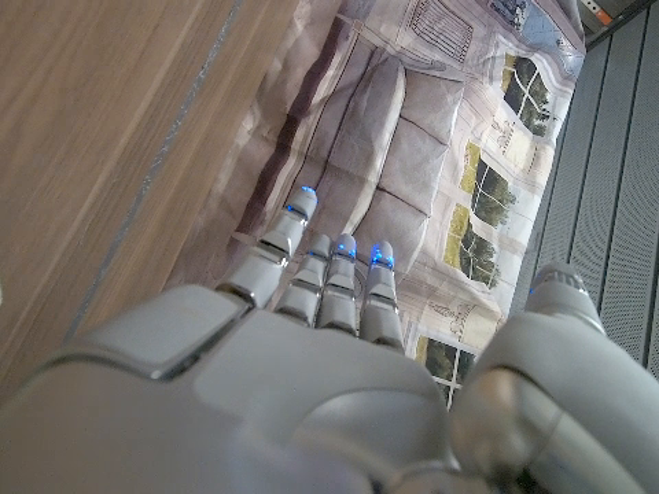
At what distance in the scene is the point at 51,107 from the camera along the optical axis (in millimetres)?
236

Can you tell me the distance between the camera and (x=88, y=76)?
25.5 centimetres

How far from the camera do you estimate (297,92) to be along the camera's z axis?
0.716m

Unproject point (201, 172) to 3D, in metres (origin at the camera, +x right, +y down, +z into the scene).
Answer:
(-0.220, -0.120, 0.577)

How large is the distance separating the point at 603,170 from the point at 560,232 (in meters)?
0.360

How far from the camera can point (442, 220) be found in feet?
2.354

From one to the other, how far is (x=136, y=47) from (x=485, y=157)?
82.1cm

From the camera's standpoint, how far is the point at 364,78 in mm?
771

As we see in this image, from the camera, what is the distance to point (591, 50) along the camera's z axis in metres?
1.957

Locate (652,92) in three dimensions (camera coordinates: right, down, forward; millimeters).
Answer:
(1659, -735, 1402)

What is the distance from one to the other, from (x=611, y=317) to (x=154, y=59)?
66.39 inches

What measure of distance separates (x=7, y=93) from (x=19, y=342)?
20.3cm

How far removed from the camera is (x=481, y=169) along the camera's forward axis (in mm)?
820

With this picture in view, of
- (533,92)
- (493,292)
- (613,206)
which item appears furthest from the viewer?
(613,206)

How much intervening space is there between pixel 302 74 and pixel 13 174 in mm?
608

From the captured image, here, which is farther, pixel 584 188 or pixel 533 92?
pixel 584 188

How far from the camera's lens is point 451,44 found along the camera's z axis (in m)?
0.868

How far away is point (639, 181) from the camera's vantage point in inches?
50.90

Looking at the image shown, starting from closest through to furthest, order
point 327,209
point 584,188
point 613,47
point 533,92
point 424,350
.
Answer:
point 327,209
point 424,350
point 533,92
point 584,188
point 613,47

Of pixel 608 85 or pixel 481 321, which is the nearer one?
pixel 481 321

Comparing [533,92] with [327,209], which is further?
[533,92]

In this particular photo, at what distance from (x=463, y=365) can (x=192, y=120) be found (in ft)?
2.523

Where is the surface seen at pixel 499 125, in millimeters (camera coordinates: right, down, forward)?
(502, -331, 860)
